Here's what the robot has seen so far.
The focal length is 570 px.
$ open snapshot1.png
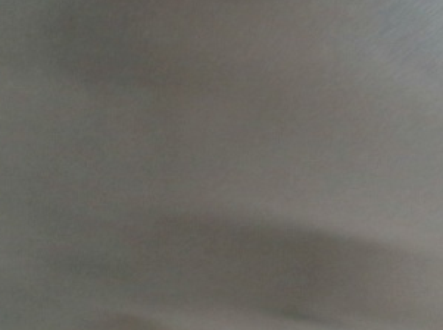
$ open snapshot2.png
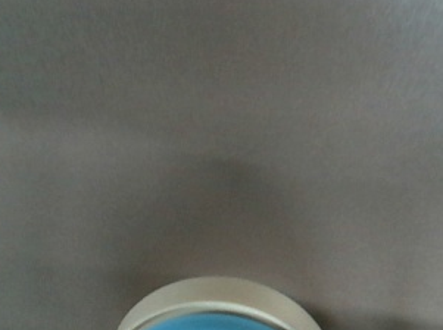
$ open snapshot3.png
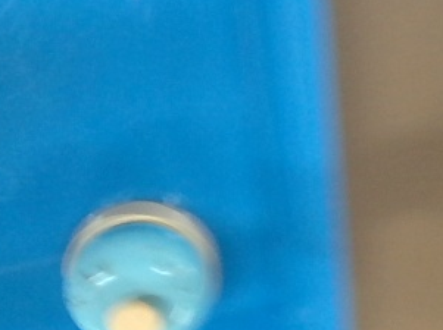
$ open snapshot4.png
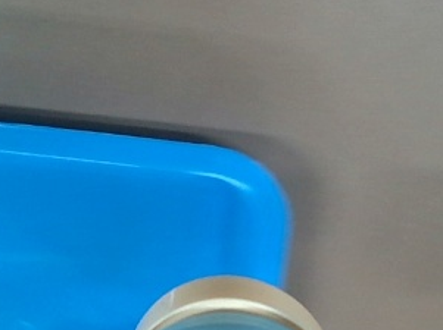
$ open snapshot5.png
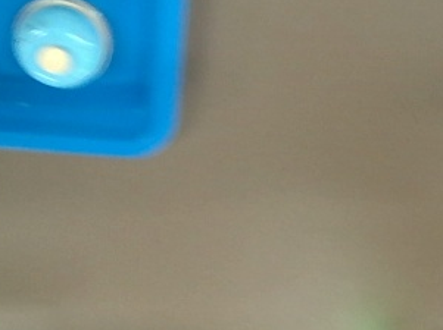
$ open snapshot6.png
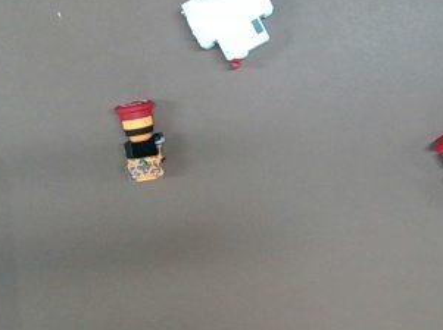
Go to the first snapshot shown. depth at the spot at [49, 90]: 19.0 centimeters
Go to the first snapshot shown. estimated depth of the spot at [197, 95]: 18.4 centimeters
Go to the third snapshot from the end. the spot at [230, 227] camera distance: 28.5 centimeters
